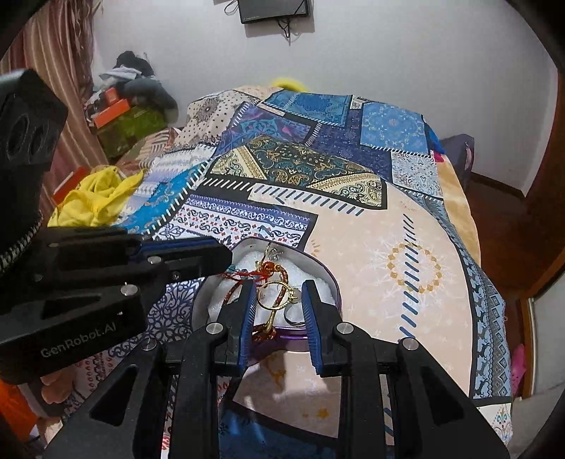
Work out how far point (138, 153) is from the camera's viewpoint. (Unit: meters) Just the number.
0.923
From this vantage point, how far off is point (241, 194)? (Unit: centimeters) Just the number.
25.9
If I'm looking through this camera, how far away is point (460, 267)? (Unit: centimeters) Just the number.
15.0
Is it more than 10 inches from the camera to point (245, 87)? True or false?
True
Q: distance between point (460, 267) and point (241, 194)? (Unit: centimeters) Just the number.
25.5
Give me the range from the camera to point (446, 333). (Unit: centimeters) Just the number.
11.1
